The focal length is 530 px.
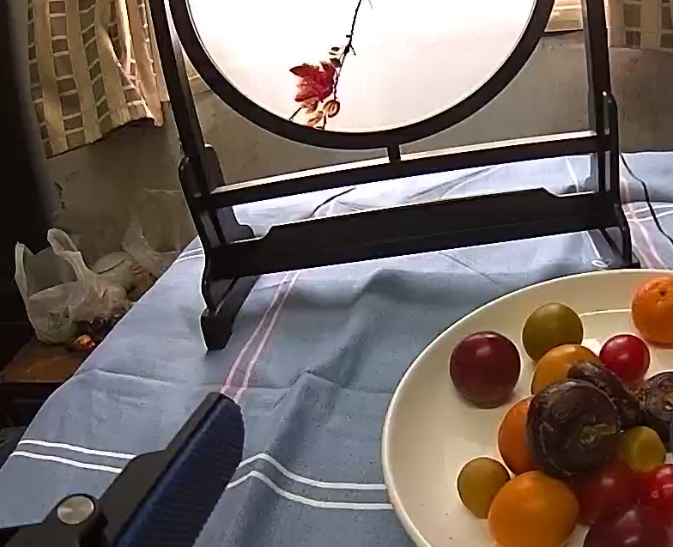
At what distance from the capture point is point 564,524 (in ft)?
0.60

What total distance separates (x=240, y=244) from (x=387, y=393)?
0.693 feet

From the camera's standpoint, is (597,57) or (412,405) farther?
(597,57)

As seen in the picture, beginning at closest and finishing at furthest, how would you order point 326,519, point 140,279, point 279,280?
point 326,519 < point 279,280 < point 140,279

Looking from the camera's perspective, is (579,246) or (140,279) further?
(140,279)

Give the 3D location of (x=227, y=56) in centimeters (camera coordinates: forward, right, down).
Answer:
(38.1, -9.1, -16.5)

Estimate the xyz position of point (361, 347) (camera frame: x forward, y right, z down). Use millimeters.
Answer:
(371, 17, 52)

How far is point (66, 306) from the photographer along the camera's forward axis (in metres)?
1.07

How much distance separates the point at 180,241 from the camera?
51.46 inches

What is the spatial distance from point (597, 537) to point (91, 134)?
3.692 feet

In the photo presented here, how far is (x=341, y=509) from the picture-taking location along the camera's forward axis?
0.26 metres

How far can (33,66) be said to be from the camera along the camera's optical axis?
946 mm

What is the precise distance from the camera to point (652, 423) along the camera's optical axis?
0.21 meters

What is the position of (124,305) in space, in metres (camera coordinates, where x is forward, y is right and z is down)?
(1.164, -0.499, 0.075)

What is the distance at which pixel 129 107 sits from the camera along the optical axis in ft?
3.28

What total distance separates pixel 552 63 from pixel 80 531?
110.1cm

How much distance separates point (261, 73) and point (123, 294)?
93.5cm

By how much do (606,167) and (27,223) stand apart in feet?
4.76

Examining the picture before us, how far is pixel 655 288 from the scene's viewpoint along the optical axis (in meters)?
0.28

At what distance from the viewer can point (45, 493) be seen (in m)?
0.30

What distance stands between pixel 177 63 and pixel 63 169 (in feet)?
3.70

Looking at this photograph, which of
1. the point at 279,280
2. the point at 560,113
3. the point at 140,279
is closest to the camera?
the point at 279,280

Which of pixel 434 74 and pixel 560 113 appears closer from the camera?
pixel 434 74
